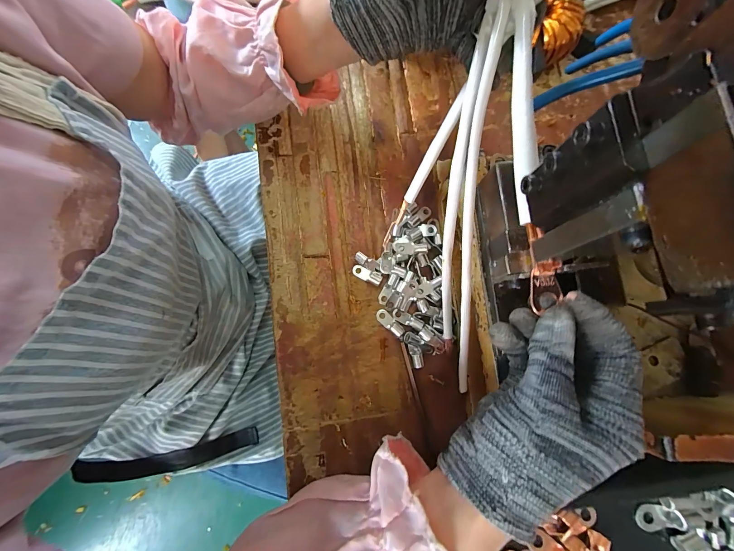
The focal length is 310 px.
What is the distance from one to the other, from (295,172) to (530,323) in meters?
0.273

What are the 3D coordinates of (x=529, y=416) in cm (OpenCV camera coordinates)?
(7.8, 6.7, 15.0)

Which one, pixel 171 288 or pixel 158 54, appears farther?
pixel 158 54

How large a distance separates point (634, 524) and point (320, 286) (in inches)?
14.25

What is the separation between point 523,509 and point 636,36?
0.231 m

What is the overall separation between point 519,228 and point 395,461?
0.542 feet

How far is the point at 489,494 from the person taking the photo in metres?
0.148

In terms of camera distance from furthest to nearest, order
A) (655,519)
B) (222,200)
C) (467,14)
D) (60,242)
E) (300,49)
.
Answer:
(222,200)
(655,519)
(300,49)
(467,14)
(60,242)

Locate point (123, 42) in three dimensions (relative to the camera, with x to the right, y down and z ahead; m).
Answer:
(-0.181, -0.173, 0.233)

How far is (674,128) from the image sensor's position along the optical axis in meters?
0.098

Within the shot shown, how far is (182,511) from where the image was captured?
956 millimetres

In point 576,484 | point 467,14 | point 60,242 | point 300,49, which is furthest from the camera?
point 300,49

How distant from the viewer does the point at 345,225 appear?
0.334m

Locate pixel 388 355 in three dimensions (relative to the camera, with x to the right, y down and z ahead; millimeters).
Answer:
(21, 78, 308)

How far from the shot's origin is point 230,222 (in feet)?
1.454

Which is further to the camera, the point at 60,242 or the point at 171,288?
the point at 171,288

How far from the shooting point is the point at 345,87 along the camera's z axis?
0.364 metres

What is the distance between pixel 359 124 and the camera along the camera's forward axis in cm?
36.0

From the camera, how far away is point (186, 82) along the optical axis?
27.7 centimetres

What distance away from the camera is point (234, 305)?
399 millimetres

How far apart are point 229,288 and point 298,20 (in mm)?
282

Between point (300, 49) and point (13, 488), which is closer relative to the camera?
point (13, 488)

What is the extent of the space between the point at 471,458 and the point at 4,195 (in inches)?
10.33
